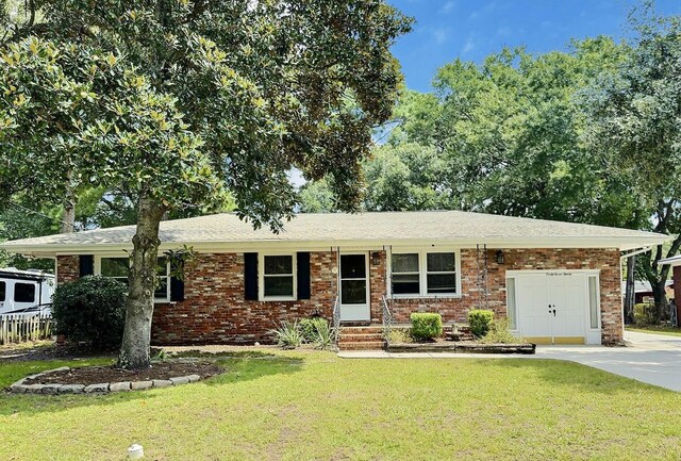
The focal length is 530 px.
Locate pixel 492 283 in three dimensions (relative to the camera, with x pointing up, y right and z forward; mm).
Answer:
(-1501, 4278, 15047)

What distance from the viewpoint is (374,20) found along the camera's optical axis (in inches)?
448

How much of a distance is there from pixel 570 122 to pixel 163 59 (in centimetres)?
1795

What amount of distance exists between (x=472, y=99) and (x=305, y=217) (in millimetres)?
15160

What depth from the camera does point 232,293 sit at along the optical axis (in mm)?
14891

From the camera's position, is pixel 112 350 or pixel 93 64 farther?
pixel 112 350

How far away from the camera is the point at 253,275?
48.8 feet

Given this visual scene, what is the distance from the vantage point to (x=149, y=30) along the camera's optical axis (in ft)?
30.0

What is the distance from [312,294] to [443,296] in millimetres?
3698

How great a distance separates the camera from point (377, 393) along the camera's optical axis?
26.0ft

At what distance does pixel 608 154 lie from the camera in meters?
14.2

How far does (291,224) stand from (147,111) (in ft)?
31.1

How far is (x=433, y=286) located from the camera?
50.1ft

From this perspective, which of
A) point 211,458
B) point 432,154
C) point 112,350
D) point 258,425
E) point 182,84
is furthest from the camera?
point 432,154

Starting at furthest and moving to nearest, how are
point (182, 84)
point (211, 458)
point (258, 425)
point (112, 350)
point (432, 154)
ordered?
point (432, 154), point (112, 350), point (182, 84), point (258, 425), point (211, 458)

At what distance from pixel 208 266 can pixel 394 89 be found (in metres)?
7.09

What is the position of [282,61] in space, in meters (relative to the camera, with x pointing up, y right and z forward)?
(3.31, -1.13, 10.42)

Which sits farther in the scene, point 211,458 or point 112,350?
point 112,350

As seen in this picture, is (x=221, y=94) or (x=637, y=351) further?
(x=637, y=351)

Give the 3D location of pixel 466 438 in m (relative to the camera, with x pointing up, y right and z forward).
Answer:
(-2.23, 1.36, 5.74)

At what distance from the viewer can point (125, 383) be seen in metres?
8.55

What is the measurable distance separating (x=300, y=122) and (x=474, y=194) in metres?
15.5

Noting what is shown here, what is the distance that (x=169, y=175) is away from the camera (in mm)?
7688
